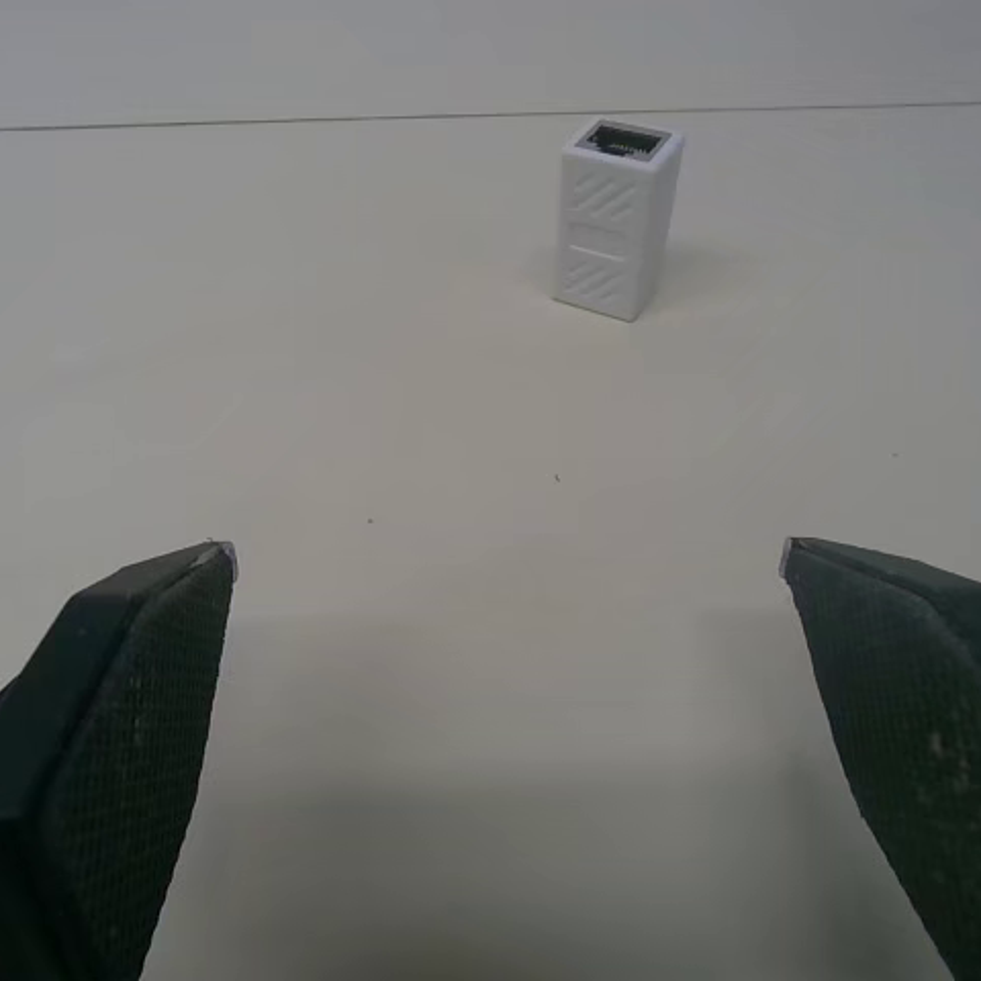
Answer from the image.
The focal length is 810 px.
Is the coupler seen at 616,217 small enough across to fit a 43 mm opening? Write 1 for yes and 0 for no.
1
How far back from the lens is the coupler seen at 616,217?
around 164 mm
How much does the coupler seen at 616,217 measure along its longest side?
around 38 mm
